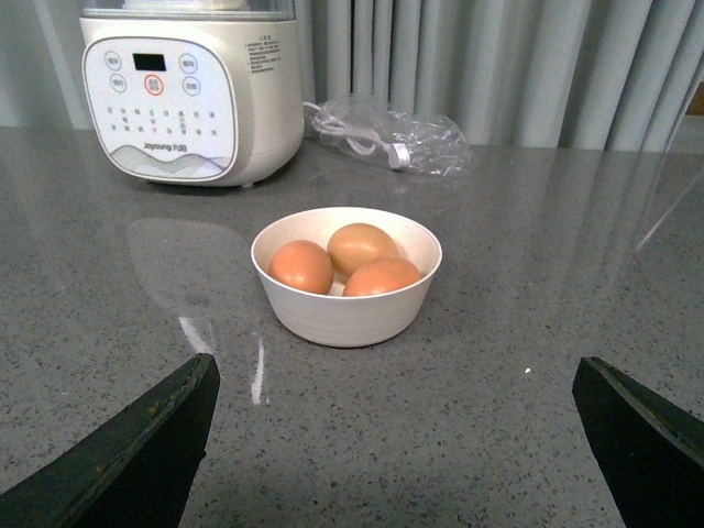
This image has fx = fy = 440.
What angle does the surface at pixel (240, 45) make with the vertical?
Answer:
approx. 8°
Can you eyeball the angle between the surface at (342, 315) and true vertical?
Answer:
approx. 16°
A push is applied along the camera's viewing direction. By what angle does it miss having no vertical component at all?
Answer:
approx. 30°
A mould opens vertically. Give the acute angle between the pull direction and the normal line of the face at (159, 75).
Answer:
approx. 89°
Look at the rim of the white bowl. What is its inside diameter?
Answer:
approx. 112 millimeters
